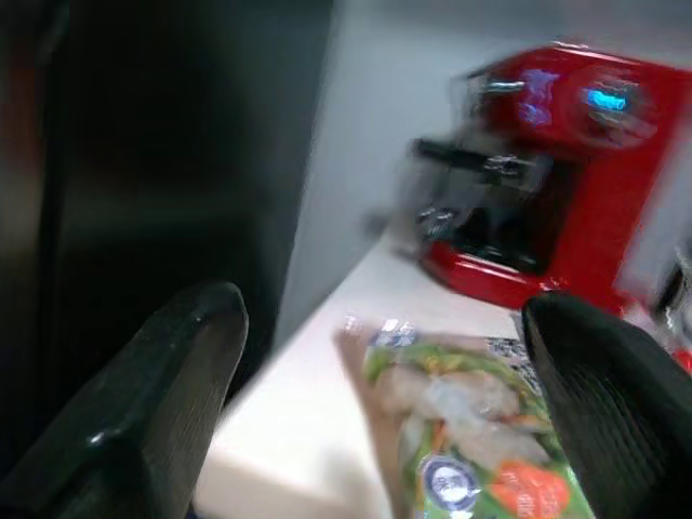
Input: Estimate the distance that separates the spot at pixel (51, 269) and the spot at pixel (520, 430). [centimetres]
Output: The distance separating the spot at pixel (51, 269) and the spot at pixel (520, 430) is roughly 28.4 centimeters.
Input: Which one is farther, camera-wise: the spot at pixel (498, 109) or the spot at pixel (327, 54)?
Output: Of the spot at pixel (498, 109) and the spot at pixel (327, 54), the one farther from the camera is the spot at pixel (327, 54).
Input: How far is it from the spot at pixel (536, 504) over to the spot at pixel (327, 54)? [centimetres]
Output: The spot at pixel (327, 54) lies at a distance from the spot at pixel (536, 504) of about 69.7 centimeters.
